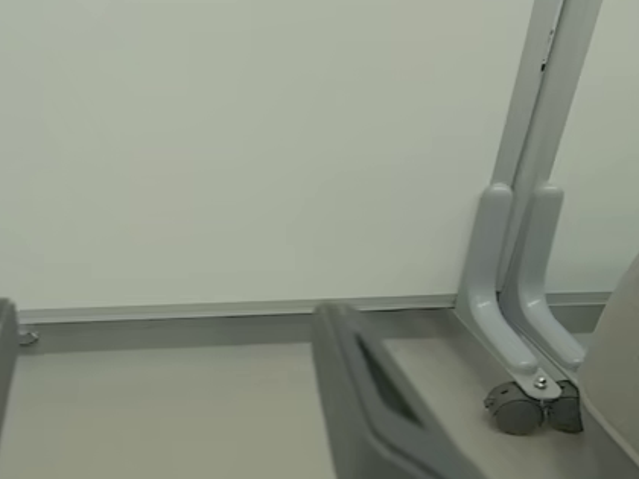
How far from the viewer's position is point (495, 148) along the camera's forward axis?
0.962 m

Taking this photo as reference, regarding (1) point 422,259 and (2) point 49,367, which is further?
(1) point 422,259

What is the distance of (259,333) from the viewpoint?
1.030m

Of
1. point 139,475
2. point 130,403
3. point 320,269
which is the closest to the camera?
point 139,475

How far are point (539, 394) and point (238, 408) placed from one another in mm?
335

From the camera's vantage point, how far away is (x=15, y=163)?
0.783m

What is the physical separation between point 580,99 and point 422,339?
35.2 cm

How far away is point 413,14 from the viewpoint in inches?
33.80

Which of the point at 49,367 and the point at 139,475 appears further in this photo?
the point at 49,367

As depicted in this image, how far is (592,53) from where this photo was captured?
37.13 inches

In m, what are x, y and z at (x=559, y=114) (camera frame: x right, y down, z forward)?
(0.272, -0.144, 0.966)

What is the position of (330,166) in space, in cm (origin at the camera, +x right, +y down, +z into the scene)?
(1.1, -8.5, 90.6)

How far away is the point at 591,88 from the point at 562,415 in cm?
37.7

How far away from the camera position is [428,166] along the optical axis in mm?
945

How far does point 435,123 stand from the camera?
92.5cm

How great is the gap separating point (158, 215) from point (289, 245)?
168 mm

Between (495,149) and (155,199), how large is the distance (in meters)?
0.407

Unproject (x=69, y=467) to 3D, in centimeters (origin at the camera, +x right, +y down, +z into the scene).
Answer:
(-26.1, 24.3, 75.0)

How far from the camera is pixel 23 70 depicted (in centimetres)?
74.6

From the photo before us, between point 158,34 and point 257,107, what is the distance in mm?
137

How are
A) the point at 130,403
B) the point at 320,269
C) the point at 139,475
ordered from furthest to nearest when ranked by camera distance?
the point at 320,269
the point at 130,403
the point at 139,475

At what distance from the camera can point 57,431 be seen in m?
0.794

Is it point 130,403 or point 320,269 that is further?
point 320,269
